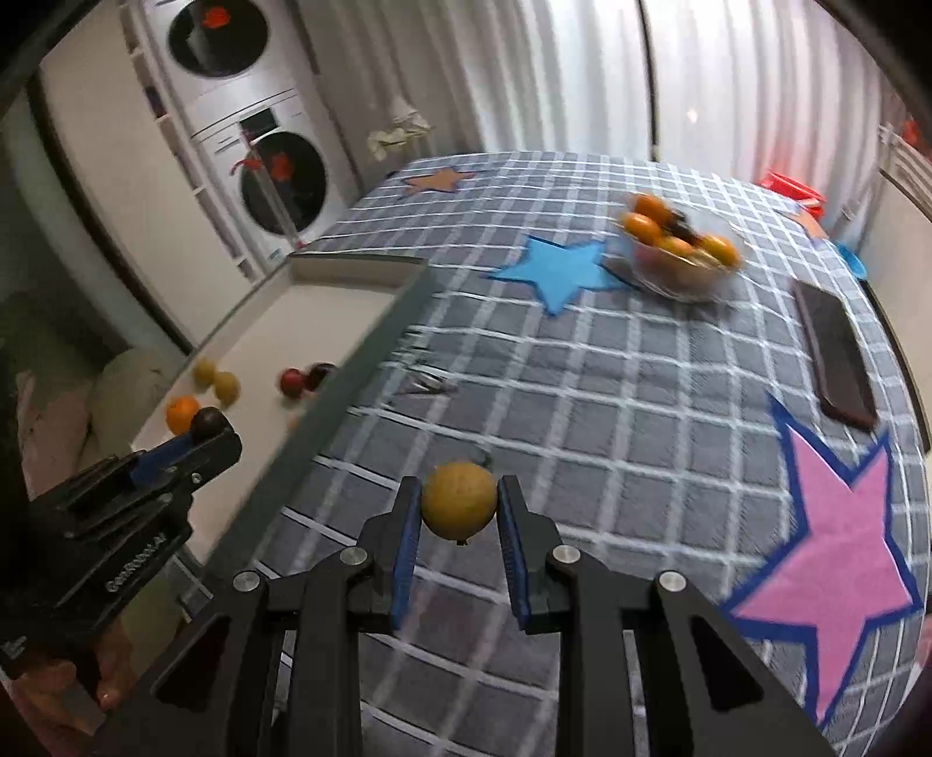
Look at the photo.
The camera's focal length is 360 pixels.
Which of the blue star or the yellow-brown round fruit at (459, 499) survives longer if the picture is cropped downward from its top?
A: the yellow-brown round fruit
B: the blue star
A
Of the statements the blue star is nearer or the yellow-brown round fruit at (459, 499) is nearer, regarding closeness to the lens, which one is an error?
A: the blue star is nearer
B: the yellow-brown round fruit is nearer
A
